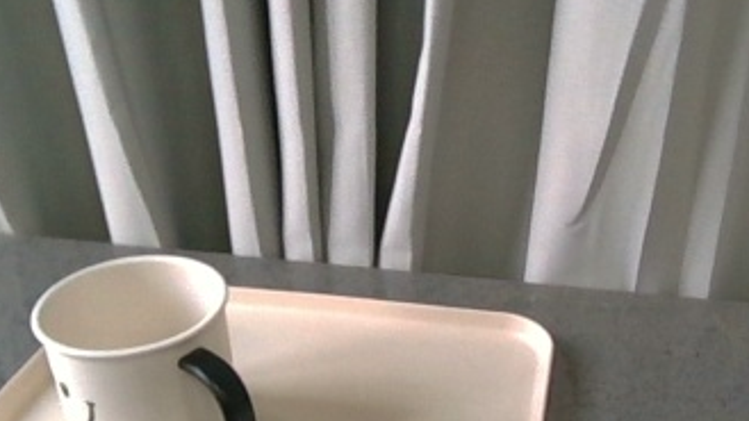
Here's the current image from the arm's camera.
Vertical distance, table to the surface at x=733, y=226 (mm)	56
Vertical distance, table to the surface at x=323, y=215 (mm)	38
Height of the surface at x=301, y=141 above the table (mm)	99
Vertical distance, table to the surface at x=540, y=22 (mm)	179
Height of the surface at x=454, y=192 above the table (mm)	62
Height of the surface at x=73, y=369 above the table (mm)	79
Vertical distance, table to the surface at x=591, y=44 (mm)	176
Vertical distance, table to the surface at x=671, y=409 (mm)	0
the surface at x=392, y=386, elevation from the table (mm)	0
